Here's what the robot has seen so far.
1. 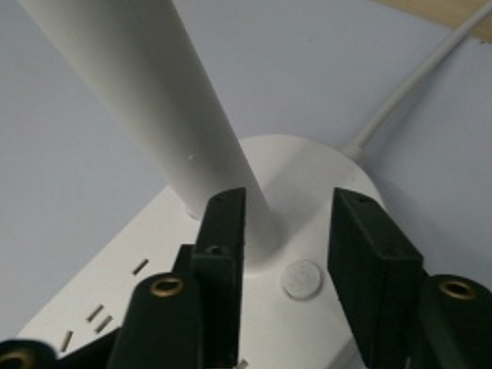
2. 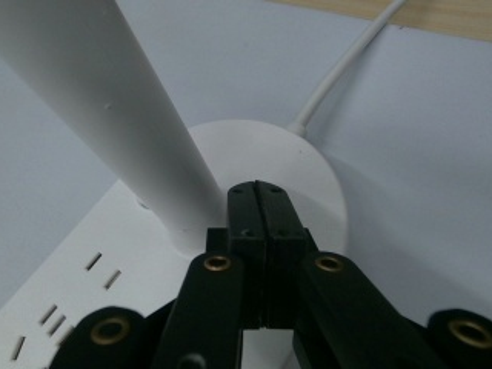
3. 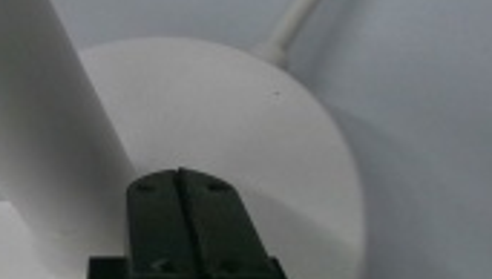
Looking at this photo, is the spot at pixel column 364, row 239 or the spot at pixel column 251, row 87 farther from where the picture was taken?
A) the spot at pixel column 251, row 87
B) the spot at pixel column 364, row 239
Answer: A) the spot at pixel column 251, row 87
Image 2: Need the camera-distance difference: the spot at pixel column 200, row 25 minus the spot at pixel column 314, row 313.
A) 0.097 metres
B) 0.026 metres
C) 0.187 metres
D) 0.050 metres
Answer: C) 0.187 metres
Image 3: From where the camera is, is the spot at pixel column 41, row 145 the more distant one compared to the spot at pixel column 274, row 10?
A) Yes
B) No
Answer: B) No
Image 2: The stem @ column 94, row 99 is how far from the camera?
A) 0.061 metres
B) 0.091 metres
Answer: A) 0.061 metres
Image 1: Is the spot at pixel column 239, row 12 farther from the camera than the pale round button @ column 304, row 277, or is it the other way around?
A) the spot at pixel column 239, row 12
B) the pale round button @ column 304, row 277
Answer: A) the spot at pixel column 239, row 12
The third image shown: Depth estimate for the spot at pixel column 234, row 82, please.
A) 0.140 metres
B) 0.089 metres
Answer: A) 0.140 metres
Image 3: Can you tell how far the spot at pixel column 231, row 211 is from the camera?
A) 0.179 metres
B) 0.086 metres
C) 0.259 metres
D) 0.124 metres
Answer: B) 0.086 metres
